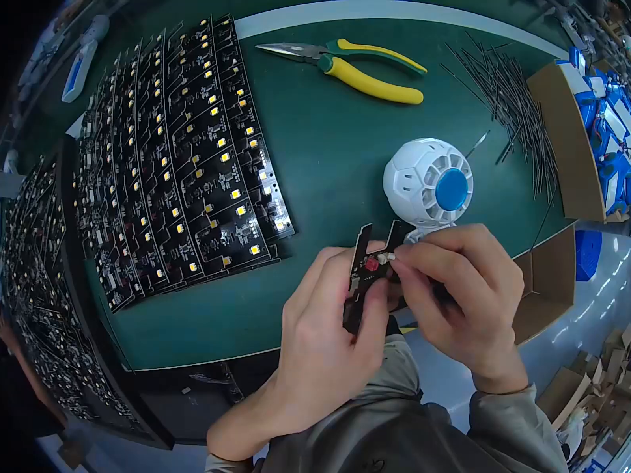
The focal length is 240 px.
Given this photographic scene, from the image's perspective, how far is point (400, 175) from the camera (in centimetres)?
14.0

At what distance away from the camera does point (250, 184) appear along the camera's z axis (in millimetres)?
173

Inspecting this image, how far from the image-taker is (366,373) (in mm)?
130

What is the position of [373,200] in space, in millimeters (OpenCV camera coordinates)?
(45, -28, 185)

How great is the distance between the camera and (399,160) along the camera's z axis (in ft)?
0.467

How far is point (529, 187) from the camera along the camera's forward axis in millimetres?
188

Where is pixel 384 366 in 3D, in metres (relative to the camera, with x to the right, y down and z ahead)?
(0.101, 0.201, 0.326)

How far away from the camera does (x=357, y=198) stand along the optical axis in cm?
18.6

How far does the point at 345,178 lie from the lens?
182mm

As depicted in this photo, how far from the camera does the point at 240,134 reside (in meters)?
0.171

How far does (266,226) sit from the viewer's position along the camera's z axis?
0.575 feet
